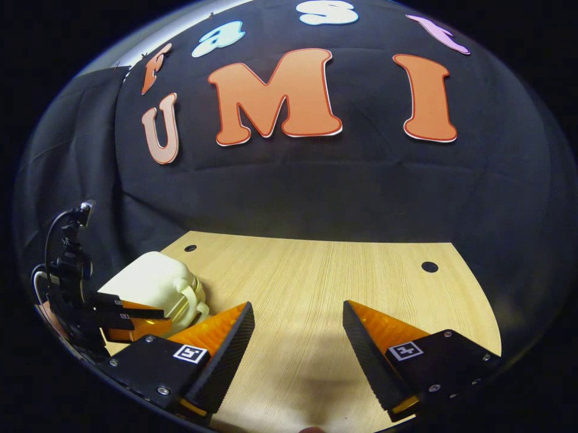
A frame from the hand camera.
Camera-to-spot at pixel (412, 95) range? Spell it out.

thirty centimetres

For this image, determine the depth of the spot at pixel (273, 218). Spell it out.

sixty-three centimetres

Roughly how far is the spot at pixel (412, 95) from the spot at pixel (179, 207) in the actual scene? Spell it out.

ninety centimetres

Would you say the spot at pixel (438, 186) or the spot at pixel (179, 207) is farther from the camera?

the spot at pixel (179, 207)

